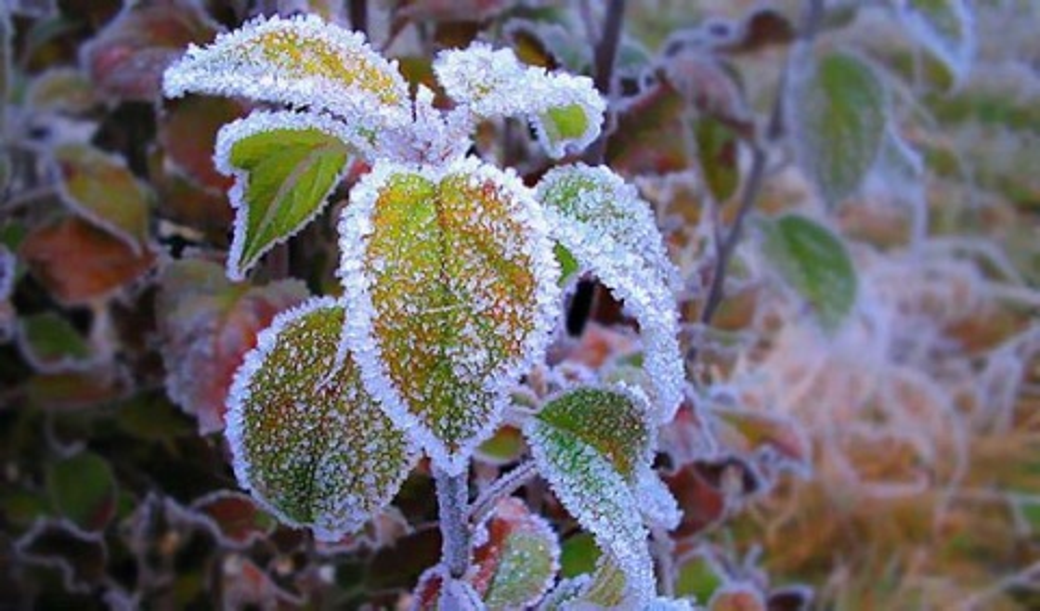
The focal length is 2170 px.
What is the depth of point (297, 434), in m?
0.356
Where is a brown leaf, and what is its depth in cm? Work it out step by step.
Position in the image: (81, 261)
Opposite edges: (20, 250), (148, 269)
Apparent span = sqrt((148 - 20)^2 + (269 - 250)^2) = 129 px
Physical span: about 3.0 cm
Depth = focal length * physical span / apparent span = 2170 * 3.0 / 129 = 50.5 cm
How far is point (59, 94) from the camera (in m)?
0.523
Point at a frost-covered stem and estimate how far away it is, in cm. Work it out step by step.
Position in the image: (453, 521)
Opposite edges: (449, 475), (458, 577)
Apparent span = sqrt((458 - 449)^2 + (577 - 475)^2) = 102 px
Physical span: about 1.7 cm
Depth = focal length * physical span / apparent span = 2170 * 1.7 / 102 = 36.2 cm
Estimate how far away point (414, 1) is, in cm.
46.4
